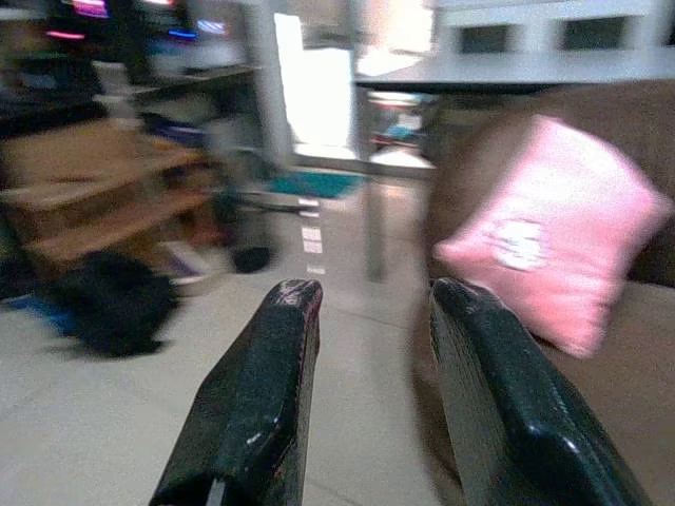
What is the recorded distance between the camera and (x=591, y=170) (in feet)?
2.35

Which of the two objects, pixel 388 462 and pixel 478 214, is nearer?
pixel 478 214

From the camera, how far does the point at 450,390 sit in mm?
89

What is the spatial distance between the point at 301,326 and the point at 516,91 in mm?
1109

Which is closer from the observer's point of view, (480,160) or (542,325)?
(542,325)

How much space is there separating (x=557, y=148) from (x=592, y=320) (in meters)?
0.31

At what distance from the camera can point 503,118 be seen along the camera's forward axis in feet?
2.85

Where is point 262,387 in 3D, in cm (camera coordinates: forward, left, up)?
(6.2, 1.2, -1.9)

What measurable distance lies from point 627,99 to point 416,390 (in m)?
0.70

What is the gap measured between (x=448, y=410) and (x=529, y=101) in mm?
950

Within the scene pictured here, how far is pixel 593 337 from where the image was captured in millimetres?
647

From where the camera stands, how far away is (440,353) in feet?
0.32

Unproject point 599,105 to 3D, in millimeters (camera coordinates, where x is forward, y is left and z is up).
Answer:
(848, -511, 292)

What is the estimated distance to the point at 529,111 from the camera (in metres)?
0.87

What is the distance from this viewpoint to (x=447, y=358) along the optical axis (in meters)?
0.09

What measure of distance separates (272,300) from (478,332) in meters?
0.04

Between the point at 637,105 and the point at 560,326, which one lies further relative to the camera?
the point at 637,105

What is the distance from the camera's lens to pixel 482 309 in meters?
0.08

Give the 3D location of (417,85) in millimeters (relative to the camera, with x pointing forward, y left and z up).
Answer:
(1130, -197, 441)

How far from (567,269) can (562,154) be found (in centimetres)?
22.0

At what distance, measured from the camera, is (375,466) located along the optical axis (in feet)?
3.04
